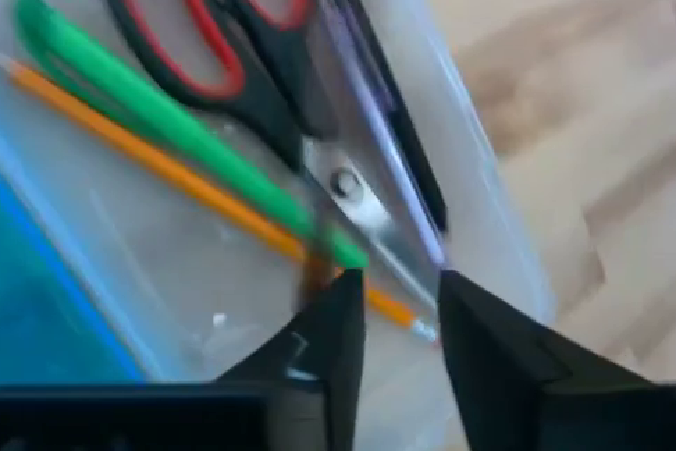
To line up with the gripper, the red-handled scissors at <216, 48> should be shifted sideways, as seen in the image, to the right.
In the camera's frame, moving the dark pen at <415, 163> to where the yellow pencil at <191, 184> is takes 8.9cm left, 1.2cm down and 3.9cm back.
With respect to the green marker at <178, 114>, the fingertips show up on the right side of the frame.
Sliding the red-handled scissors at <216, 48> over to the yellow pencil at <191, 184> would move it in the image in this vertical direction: down.
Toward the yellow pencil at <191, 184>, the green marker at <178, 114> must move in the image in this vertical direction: down.
